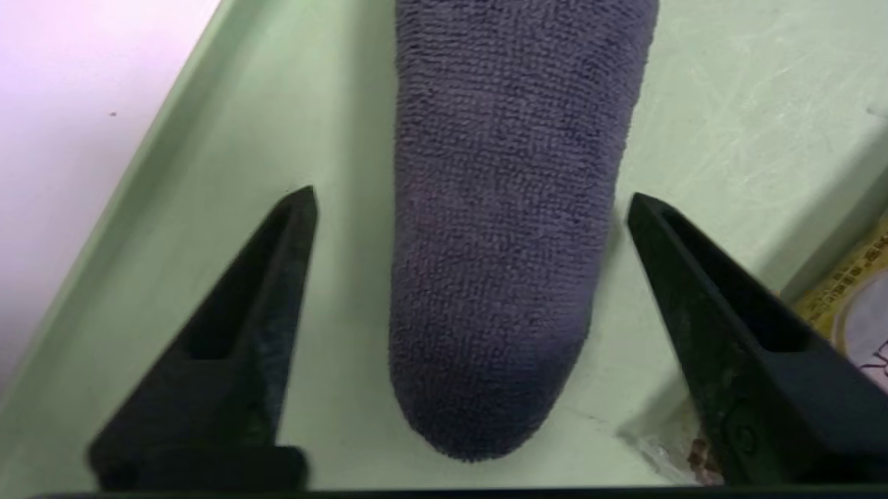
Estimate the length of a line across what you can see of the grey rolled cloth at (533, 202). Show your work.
True span ≈ 4.4 cm
Endpoints: (395, 200), (613, 204)
Span in pixels = √((613 - 395)² + (204 - 200)²) = 218 px
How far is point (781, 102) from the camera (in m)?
0.130
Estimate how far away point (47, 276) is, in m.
0.149
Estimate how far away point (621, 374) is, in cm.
14.3
